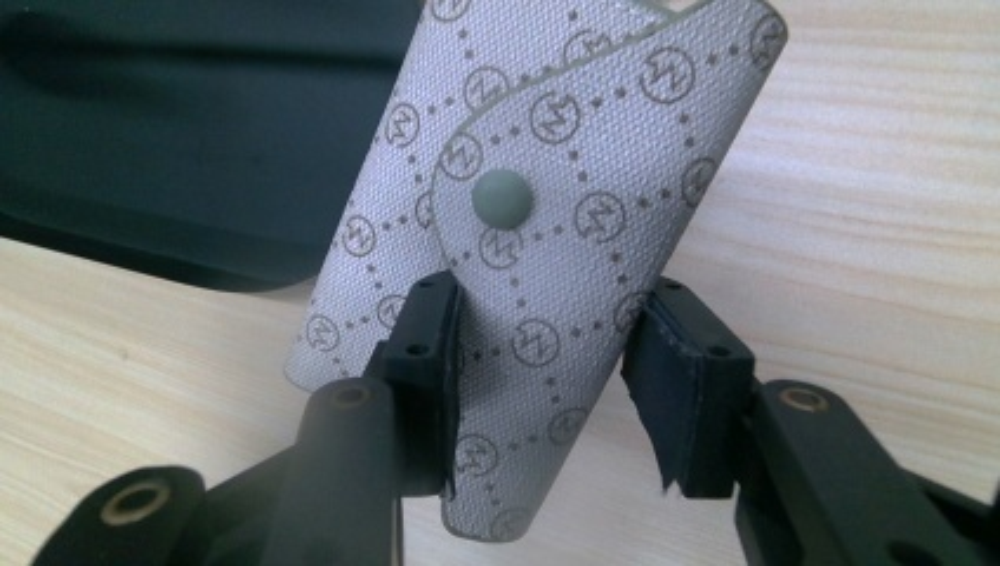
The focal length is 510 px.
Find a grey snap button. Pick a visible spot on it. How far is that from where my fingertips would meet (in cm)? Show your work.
Where the fingertips would meet: pixel (539, 312), depth ≈ 11.2 cm
Grey snap button: pixel (501, 192), depth ≈ 8.6 cm
Forward = object depth - fingertip depth = 8.6 - 11.2 = -2.6 cm
Right of the fingertips ≈ -0.8 cm
Down from the fingertips ≈ -2.2 cm
Total distance = sqrt(forward^2 + right^2 + down^2) = sqrt((-2.6)^2 + (-0.8)^2 + (-2.2)^2) = 3.5 cm
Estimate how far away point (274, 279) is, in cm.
21.4
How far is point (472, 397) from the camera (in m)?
0.098
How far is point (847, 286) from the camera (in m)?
0.156
